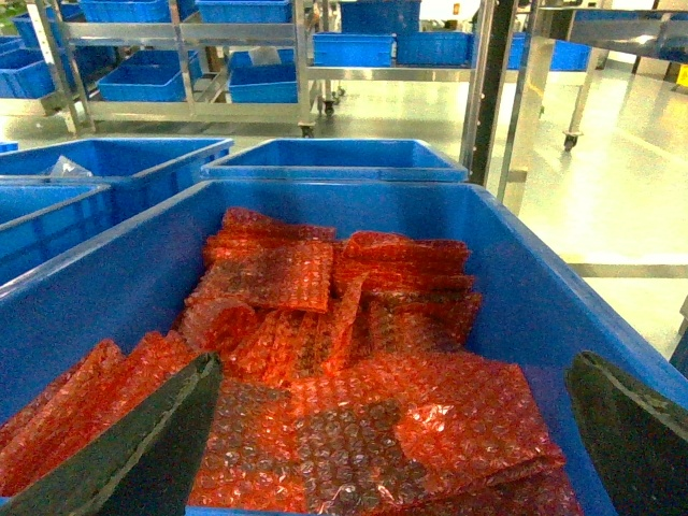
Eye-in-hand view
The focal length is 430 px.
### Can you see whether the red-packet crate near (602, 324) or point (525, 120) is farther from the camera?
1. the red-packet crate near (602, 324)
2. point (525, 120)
2.

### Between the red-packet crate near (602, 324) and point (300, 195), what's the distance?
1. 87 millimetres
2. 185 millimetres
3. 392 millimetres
3.

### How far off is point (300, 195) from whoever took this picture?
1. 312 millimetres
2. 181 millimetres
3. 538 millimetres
3.

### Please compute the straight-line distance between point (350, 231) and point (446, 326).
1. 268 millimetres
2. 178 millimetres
2.

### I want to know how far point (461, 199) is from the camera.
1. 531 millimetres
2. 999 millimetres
1.

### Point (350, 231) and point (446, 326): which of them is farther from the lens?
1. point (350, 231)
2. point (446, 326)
1.

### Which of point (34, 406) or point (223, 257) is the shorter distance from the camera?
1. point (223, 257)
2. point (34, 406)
2.

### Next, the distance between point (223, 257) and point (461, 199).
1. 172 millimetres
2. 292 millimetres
2.

